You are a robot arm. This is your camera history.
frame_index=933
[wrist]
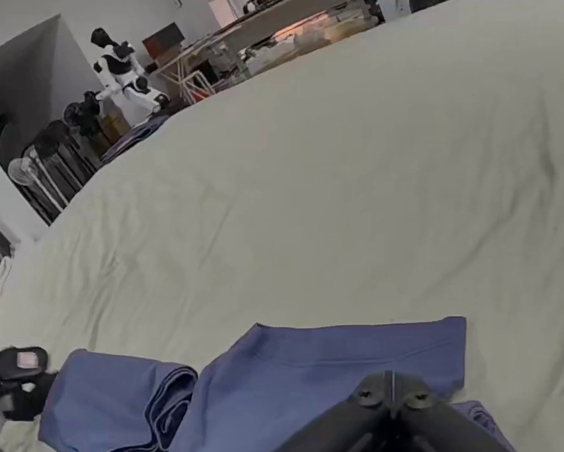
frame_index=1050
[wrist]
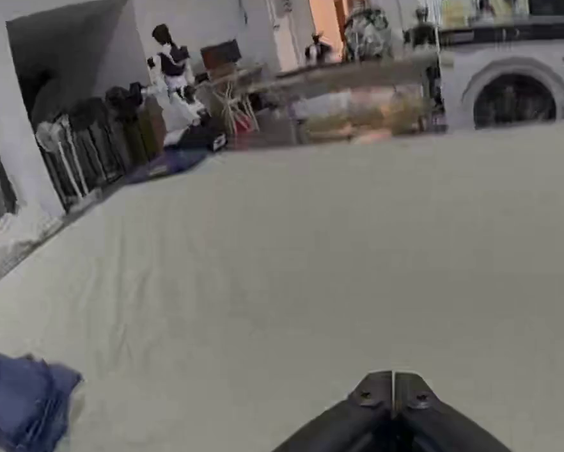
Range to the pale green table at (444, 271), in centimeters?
In camera coordinates, the pale green table at (444, 271) has a depth of 43.1 cm.
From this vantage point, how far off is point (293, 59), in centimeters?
Looking through the camera, point (293, 59) is about 626.6 cm away.
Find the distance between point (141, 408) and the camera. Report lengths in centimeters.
Point (141, 408) appears at a camera distance of 39.5 cm.
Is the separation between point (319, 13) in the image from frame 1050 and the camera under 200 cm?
no
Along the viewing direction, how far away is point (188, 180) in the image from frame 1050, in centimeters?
Point (188, 180) in the image from frame 1050 has a depth from the camera of 112.9 cm.
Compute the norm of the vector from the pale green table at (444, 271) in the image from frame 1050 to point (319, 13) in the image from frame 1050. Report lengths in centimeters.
Taking depth into account, the pale green table at (444, 271) in the image from frame 1050 and point (319, 13) in the image from frame 1050 are 678.0 cm apart.
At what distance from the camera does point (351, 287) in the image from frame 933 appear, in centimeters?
The camera's distance to point (351, 287) in the image from frame 933 comes out to 26.8 cm.
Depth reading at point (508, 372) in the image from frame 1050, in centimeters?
Looking through the camera, point (508, 372) in the image from frame 1050 is about 27.7 cm away.
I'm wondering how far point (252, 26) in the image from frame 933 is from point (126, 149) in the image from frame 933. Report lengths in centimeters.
The Euclidean distance from point (126, 149) in the image from frame 933 to point (252, 26) in the image from frame 933 measures 84.6 cm.
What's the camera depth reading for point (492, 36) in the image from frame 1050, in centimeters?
Point (492, 36) in the image from frame 1050 appears at a camera distance of 106.9 cm.
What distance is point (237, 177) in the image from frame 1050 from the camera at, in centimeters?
The z-distance from the camera to point (237, 177) in the image from frame 1050 is 102.7 cm.
